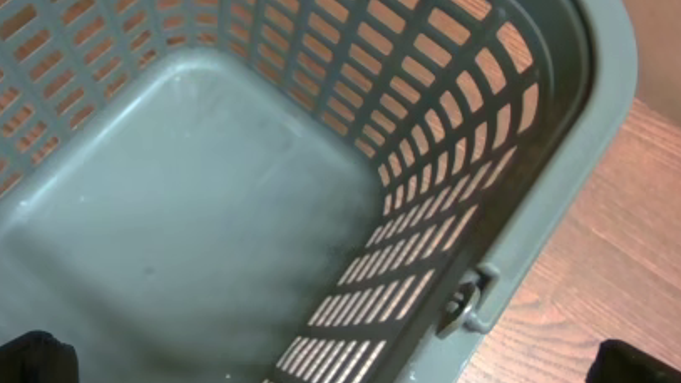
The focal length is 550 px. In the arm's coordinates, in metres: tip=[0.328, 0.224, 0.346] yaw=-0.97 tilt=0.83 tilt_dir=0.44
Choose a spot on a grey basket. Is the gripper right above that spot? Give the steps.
Grey basket: at (208, 106)
Spot straight below the gripper: (244, 372)
Gap right in the picture ≈ -0.044 m
Gap up in the picture ≈ 0.213 m
Picture right, in the arm's axes = (cos(yaw), sin(yaw)) = (cos(-0.97), sin(-0.97)) = (0.565, -0.825)
Picture up, in the arm's axes = (-sin(yaw), cos(yaw)) = (0.825, 0.565)
Move = gap right * picture right + gap up * picture up = -0.044 * (0.565, -0.825) + 0.213 * (0.825, 0.565) = (0.151, 0.157) m
Goal = tip + move = (0.328, 0.224) + (0.151, 0.157) = (0.479, 0.381) m
Distance to move = sqrt(0.151^2 + 0.157^2) = 0.218 m
Lined up (within 0.02 m)? 0.218 >= 0.02, so no
